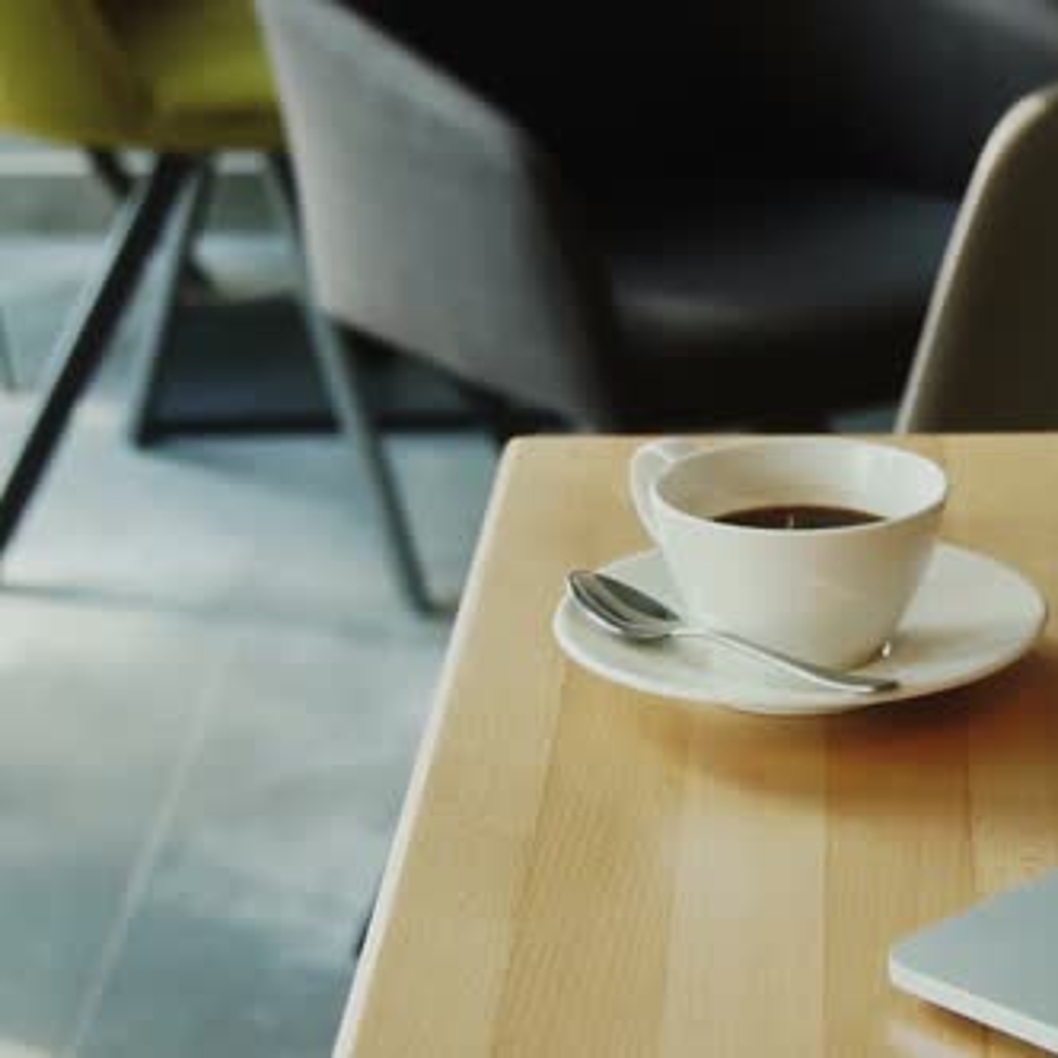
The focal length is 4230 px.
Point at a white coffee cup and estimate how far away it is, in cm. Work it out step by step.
Position in the image: (791, 562)
Edges: (635, 505), (925, 568)
Size in the image = sqrt((925 - 635)^2 + (568 - 505)^2) = 297 px
Actual size ≈ 9.6 cm
Depth = focal length * actual size / size in the image = 4230 * 9.6 / 297 = 136.7 cm
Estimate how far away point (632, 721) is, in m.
1.368
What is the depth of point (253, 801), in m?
2.669
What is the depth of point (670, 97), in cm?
294.0
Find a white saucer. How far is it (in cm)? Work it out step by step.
Position in the image: (919, 654)
Edges: (568, 654), (1040, 623)
Size in the image = sqrt((1040 - 568)^2 + (654 - 623)^2) = 473 px
Actual size ≈ 15.5 cm
Depth = focal length * actual size / size in the image = 4230 * 15.5 / 473 = 138.6 cm
